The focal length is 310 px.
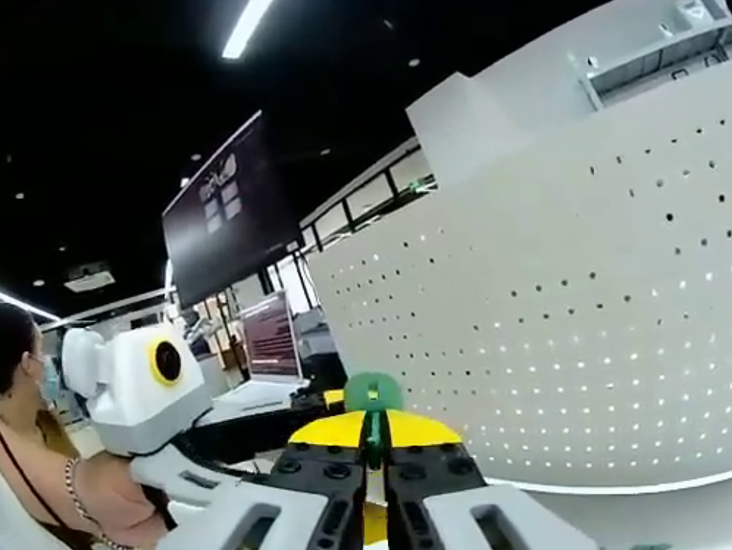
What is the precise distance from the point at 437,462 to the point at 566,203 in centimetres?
21.9

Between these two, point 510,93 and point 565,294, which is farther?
point 510,93

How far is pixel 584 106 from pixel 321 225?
4098 millimetres

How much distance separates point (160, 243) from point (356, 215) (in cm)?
307.8

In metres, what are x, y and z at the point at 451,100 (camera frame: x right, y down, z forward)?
(0.829, -1.682, 2.590)

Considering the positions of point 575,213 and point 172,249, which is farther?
point 172,249

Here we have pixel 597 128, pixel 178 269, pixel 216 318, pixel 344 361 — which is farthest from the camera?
pixel 216 318

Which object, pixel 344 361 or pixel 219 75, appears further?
pixel 219 75

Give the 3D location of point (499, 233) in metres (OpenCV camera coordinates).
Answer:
(0.117, -0.036, 0.255)

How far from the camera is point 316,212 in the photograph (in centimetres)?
494.3

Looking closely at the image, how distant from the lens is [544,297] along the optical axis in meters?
0.237

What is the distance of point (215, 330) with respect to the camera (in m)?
4.270

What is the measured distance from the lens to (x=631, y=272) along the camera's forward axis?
174 mm

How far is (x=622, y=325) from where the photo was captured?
0.186 metres

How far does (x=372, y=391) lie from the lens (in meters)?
0.125

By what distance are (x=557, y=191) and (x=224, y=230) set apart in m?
0.749

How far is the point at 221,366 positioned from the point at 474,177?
14.924ft

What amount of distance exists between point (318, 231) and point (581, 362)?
5010mm

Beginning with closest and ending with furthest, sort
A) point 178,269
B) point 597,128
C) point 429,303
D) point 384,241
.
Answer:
point 597,128 < point 429,303 < point 384,241 < point 178,269

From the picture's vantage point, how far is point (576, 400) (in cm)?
22.6

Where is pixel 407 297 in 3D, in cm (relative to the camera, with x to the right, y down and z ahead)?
(4.8, 2.6, 35.7)

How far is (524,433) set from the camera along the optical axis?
27.5 centimetres

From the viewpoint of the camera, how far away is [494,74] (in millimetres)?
2239
